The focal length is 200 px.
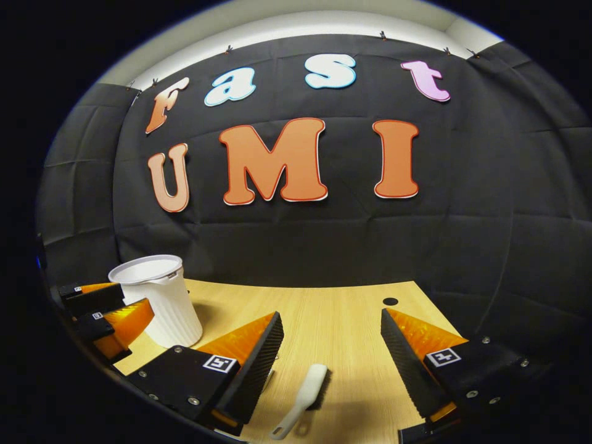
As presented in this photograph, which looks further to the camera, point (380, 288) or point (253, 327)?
point (380, 288)

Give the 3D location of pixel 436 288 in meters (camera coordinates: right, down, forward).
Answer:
(0.551, 0.301, 0.596)

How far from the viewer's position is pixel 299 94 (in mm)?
538

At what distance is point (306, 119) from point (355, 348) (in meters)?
0.73

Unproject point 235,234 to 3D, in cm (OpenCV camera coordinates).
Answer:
(-21.2, 4.9, 67.0)

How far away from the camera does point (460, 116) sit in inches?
18.56

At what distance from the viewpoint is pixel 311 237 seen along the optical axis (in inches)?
25.14

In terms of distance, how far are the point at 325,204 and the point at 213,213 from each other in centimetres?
39.2

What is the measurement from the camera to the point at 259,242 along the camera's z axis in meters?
0.67

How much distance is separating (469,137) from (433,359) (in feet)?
2.87

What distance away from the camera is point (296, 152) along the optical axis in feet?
1.88

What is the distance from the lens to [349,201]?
0.60 metres

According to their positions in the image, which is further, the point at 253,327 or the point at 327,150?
the point at 327,150

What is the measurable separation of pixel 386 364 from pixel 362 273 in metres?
0.40

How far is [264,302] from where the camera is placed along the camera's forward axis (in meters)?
0.59

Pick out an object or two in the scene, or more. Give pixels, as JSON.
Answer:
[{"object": "broom", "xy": [303, 398]}]

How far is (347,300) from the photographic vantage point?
1.901ft
